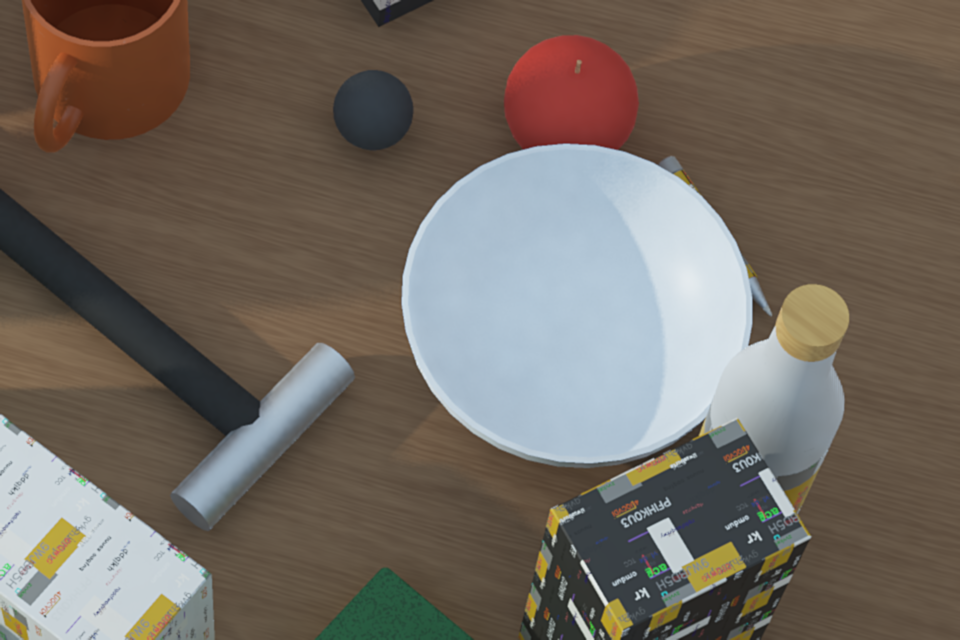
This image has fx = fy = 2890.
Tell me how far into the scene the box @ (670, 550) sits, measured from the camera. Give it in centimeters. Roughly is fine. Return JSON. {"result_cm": 127}
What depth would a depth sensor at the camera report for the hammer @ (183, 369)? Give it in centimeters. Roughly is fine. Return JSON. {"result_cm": 146}
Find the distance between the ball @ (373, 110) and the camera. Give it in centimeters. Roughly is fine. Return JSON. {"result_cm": 152}
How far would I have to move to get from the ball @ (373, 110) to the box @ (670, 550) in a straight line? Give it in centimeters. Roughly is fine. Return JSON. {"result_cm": 35}
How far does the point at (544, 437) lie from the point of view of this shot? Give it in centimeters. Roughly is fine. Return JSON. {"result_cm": 147}
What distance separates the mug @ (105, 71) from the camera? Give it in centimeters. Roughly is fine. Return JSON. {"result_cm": 148}
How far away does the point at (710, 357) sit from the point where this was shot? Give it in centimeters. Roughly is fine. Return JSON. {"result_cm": 149}
